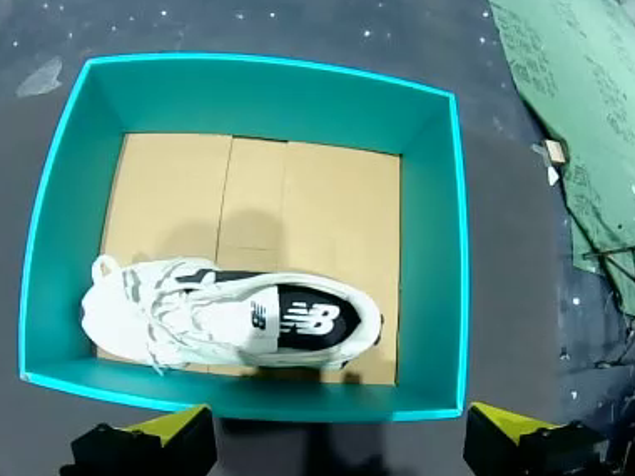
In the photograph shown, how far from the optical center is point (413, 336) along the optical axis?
0.350 meters

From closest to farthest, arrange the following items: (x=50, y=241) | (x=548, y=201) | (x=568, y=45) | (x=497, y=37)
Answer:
(x=50, y=241) < (x=548, y=201) < (x=497, y=37) < (x=568, y=45)

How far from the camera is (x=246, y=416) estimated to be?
22.0cm

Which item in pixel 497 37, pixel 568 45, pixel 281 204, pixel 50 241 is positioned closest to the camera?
pixel 50 241

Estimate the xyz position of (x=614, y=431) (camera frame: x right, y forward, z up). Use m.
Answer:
(1.680, 1.241, -1.036)

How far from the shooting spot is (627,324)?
1.409 m

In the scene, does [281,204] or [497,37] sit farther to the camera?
[497,37]

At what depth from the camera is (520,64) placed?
1673 millimetres

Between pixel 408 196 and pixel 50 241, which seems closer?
pixel 50 241

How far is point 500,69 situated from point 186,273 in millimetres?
1952

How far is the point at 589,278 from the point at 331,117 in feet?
5.682

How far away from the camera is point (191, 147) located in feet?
1.322

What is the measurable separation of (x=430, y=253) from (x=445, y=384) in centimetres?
13.0

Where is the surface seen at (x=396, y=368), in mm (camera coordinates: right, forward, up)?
(91, 382, -149)

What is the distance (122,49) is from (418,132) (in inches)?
17.89

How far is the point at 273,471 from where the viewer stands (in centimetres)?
33.1

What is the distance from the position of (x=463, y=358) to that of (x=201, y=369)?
0.263 meters

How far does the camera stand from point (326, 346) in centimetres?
32.3

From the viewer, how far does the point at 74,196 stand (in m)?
0.290

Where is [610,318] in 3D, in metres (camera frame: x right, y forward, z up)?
(1.578, 1.391, -0.376)

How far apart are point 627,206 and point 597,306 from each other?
0.796m

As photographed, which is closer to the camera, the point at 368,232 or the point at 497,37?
the point at 368,232

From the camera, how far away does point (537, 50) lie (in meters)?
1.768
